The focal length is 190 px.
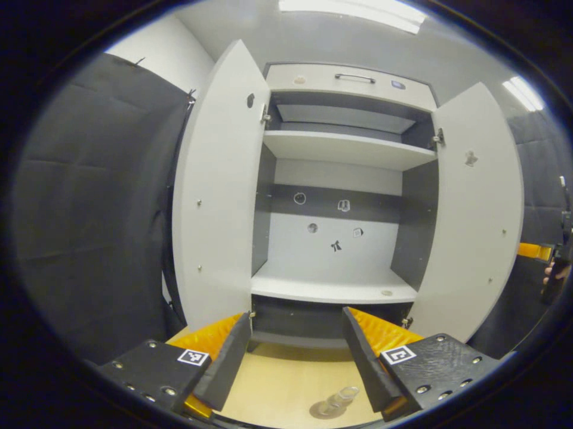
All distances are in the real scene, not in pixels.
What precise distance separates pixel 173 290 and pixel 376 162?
4.225 feet

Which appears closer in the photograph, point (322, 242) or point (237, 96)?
point (237, 96)

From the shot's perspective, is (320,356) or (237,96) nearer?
(237,96)

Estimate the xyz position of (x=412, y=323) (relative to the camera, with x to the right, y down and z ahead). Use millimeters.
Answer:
(365, 363, 381)

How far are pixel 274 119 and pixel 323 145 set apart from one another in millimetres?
199

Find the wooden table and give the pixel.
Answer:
(276, 386)

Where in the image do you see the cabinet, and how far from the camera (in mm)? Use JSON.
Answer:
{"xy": [342, 179], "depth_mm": 699}

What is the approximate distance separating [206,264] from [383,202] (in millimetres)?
664

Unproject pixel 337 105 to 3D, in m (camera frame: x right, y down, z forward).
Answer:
(0.156, -0.393, 0.494)

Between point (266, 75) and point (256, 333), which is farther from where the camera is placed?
point (256, 333)

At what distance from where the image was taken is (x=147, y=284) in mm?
732

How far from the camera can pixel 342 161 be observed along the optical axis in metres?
0.666

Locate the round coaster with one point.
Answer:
(326, 409)

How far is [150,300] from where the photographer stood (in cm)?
71.8

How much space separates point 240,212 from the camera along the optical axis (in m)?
0.377

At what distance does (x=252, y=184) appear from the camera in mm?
422

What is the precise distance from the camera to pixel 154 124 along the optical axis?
790mm

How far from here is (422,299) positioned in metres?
0.381

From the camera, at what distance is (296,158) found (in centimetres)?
70.9

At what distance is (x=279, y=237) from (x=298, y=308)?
34.0 centimetres
